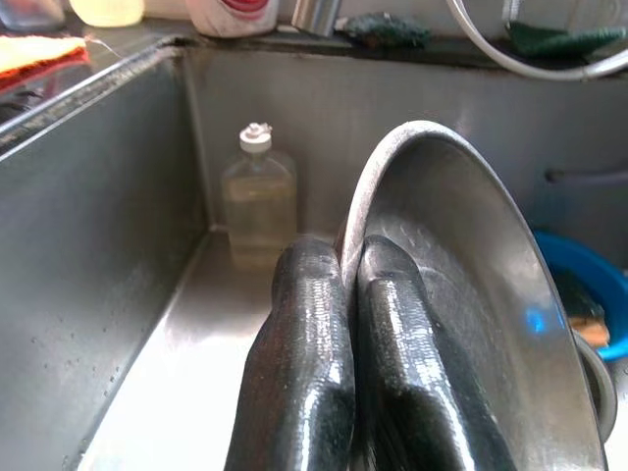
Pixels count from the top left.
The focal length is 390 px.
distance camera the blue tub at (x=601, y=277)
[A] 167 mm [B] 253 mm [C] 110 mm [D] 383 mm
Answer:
D
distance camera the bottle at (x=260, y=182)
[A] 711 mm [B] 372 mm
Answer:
B
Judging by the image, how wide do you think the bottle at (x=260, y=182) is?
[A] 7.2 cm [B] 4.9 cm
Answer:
A
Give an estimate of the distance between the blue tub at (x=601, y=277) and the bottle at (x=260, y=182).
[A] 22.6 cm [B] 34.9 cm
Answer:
B
